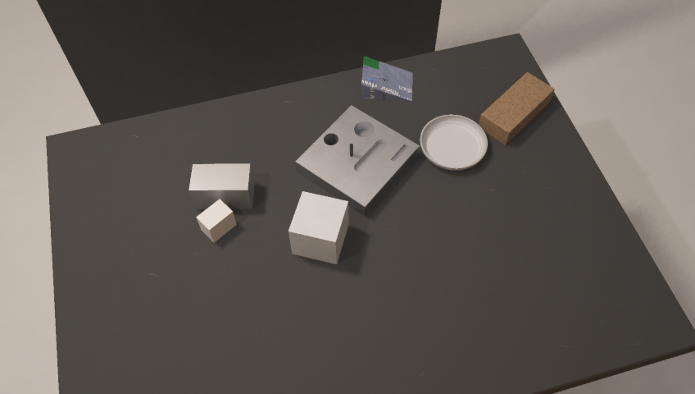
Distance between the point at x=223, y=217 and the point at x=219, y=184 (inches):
1.8
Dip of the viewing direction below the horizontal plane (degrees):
58
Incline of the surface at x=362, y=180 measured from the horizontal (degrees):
0
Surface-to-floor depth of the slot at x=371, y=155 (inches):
0.3
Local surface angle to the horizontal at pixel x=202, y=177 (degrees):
0
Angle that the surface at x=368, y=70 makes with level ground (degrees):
22
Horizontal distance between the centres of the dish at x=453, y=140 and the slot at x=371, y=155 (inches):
4.9
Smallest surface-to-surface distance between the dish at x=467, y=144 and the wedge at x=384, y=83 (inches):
2.3
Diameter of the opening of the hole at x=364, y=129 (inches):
1.1
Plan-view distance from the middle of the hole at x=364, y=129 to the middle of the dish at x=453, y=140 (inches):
5.1
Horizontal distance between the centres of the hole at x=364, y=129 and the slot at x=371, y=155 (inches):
1.9
